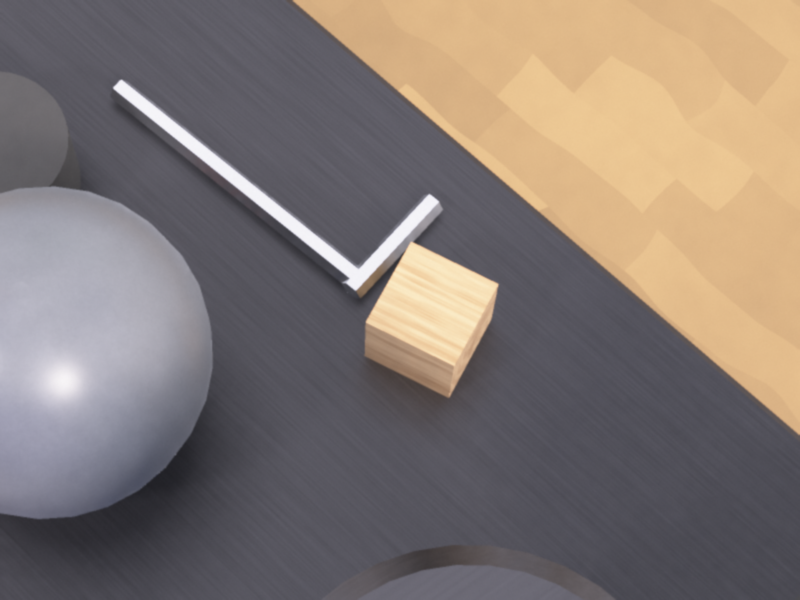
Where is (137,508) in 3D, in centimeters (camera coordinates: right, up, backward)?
(-5.6, -4.5, -40.2)

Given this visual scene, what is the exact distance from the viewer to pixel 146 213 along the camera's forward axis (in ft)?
1.401

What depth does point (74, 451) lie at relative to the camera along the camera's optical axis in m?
0.352

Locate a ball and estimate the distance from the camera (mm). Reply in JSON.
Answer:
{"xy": [92, 352], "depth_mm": 348}

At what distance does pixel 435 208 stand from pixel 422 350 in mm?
44

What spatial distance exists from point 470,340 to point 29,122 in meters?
0.108

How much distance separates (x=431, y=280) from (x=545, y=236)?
3.9cm

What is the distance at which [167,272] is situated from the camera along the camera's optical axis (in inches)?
14.38

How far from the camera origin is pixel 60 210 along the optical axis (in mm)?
361

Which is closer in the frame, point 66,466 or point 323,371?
point 66,466

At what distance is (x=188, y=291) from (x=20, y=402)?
0.138 feet

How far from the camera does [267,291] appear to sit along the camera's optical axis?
16.57 inches

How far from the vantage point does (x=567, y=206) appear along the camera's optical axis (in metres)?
1.421

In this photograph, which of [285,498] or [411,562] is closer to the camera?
[411,562]

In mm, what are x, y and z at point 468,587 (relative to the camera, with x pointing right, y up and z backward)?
(10, -42, -273)

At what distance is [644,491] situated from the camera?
0.406 meters

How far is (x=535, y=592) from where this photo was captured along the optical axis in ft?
0.897

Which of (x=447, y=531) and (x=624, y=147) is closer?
(x=447, y=531)
